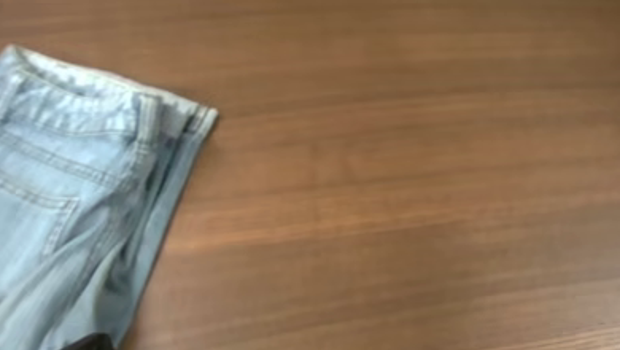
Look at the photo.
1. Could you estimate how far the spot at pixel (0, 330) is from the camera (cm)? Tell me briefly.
Roughly 38.9 centimetres.
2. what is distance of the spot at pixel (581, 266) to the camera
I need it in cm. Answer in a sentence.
Its depth is about 48.6 centimetres.
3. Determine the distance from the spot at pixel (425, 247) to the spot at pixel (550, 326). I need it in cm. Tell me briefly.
Just about 13.8 centimetres.
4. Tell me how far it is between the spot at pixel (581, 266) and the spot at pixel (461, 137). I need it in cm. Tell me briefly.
About 18.0 centimetres apart.
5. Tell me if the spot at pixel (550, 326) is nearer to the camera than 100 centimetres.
yep
